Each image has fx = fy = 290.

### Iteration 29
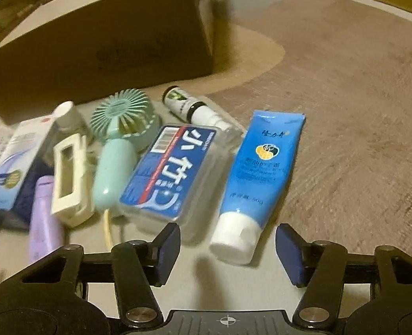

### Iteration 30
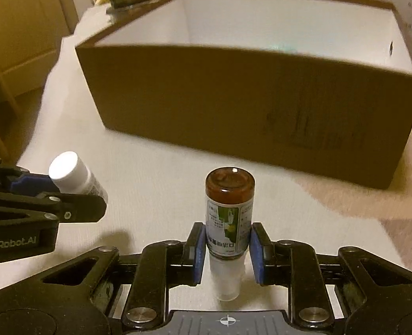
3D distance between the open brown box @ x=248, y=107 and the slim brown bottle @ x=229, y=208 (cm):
14.8
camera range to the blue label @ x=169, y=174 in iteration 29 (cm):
20.0
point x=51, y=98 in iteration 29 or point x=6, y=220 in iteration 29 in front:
point x=6, y=220 in iteration 29
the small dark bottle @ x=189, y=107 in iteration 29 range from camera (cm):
25.6
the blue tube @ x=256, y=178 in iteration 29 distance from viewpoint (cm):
20.1
